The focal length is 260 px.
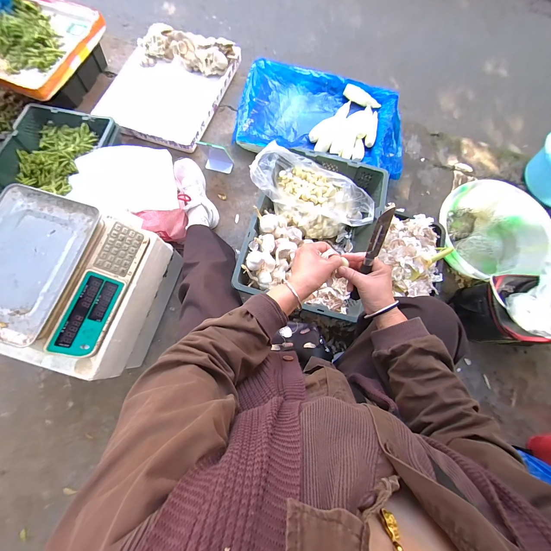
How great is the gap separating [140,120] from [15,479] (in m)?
1.326

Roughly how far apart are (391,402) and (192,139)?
1134 mm

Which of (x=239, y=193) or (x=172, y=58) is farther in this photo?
(x=172, y=58)

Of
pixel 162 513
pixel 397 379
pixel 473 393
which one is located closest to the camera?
pixel 162 513

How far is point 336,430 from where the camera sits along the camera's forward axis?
0.762 feet

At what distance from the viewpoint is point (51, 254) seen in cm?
57.8

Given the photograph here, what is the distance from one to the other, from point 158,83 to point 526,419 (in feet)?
6.440

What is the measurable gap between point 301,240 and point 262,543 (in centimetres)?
68.4

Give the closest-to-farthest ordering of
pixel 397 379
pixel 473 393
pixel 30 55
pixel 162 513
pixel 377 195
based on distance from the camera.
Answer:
pixel 162 513
pixel 397 379
pixel 377 195
pixel 473 393
pixel 30 55

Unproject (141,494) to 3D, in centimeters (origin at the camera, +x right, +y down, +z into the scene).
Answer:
(-7.8, 12.8, 14.9)

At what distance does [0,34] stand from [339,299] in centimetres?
164.1

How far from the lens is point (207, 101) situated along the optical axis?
3.697ft

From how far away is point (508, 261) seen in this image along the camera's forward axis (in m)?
0.977

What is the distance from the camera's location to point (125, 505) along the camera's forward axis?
14.7 cm

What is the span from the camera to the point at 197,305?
2.000 ft

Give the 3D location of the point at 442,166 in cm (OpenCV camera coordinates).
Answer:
(73.7, -48.0, 112.6)

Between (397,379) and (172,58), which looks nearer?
(397,379)

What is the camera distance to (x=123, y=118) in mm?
1068

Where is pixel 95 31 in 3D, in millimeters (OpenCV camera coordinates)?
(-747, -1012, 1059)

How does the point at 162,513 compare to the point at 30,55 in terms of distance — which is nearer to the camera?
the point at 162,513

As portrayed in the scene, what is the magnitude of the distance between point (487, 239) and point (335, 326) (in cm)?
69.9

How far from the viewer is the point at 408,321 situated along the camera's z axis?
0.418m

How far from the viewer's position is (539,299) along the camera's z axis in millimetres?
749
